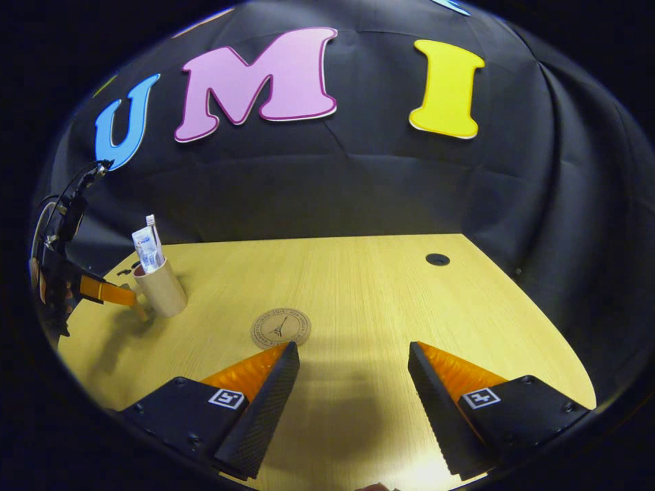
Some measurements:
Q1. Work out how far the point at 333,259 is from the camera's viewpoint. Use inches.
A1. 19.3

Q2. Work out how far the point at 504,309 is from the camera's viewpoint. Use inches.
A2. 10.4

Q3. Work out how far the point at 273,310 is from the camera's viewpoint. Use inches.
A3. 13.6

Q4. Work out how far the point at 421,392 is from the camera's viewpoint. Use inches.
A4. 3.6

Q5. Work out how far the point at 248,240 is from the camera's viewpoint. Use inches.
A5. 23.8

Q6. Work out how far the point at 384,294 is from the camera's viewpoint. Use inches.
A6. 14.1

